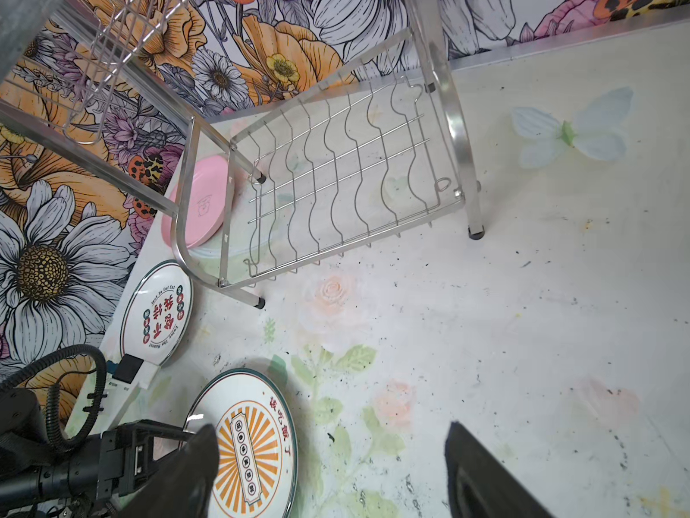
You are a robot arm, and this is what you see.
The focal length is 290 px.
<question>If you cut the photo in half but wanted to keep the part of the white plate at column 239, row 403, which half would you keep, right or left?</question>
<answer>left</answer>
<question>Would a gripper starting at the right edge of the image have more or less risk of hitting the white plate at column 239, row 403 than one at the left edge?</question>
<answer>less</answer>
